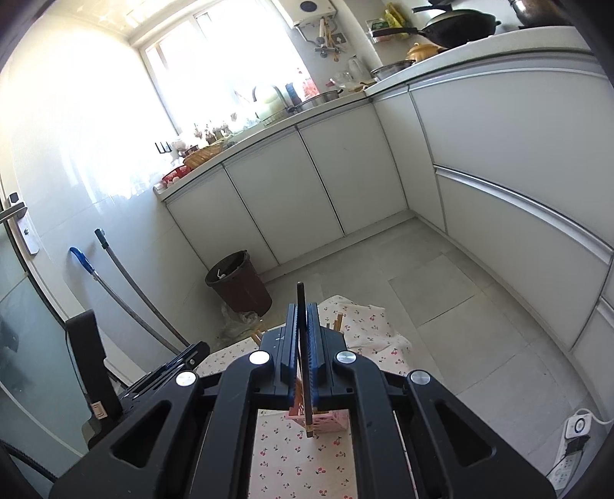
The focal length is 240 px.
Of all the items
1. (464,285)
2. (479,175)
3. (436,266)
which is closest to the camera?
(479,175)

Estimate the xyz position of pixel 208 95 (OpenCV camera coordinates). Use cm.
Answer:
(-71.8, -120.5, 140.8)

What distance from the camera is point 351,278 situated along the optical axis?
1127 mm

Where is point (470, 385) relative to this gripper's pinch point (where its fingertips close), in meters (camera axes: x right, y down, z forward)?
(0.467, 0.331, 0.330)

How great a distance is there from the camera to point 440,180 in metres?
0.766

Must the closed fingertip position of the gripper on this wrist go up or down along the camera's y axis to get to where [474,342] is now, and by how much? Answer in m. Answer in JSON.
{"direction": "down", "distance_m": 0.242}

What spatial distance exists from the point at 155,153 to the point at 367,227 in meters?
1.360

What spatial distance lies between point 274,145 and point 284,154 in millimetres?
67

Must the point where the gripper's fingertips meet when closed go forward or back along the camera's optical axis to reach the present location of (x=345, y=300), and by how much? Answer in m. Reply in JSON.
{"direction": "forward", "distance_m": 0.521}

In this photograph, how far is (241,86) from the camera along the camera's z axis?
139.4cm

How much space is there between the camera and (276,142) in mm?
1038

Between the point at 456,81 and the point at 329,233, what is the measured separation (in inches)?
39.11

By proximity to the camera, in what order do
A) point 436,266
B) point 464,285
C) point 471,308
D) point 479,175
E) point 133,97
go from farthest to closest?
point 133,97
point 436,266
point 464,285
point 471,308
point 479,175

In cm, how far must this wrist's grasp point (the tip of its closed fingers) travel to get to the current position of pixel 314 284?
110.0

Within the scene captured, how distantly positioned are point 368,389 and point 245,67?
1.964m

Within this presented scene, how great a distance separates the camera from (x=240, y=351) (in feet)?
2.033

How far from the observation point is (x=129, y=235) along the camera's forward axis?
31.38 inches

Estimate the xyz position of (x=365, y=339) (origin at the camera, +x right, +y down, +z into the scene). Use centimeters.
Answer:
(13.7, 18.7, 48.1)

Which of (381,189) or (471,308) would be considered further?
(381,189)

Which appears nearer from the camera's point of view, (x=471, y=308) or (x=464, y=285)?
(x=471, y=308)

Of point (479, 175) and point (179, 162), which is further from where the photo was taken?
point (179, 162)

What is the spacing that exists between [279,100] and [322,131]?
519 millimetres

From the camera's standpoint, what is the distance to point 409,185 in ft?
3.561

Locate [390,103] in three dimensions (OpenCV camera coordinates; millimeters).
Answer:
(373, -635, 807)

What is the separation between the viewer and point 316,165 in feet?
3.620

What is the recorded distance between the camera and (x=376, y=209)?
1239 mm

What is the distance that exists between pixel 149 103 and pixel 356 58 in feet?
4.896
